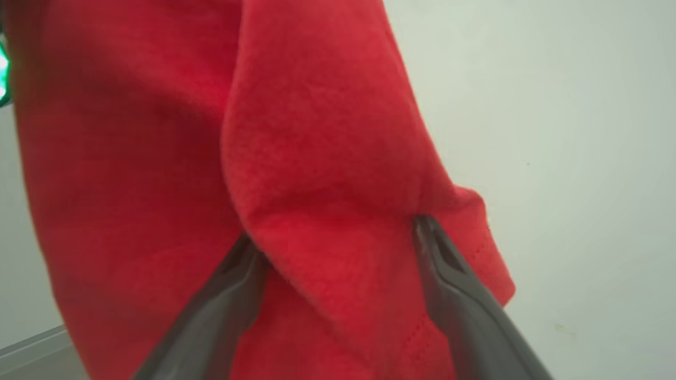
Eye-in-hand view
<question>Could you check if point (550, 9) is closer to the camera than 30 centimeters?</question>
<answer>no</answer>
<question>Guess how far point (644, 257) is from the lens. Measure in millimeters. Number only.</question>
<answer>364</answer>
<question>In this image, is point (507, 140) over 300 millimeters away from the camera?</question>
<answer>yes</answer>
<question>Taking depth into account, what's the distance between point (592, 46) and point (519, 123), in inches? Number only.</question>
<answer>4.6</answer>
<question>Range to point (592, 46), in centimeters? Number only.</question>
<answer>36.9</answer>
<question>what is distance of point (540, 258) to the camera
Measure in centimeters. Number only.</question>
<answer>47.1</answer>
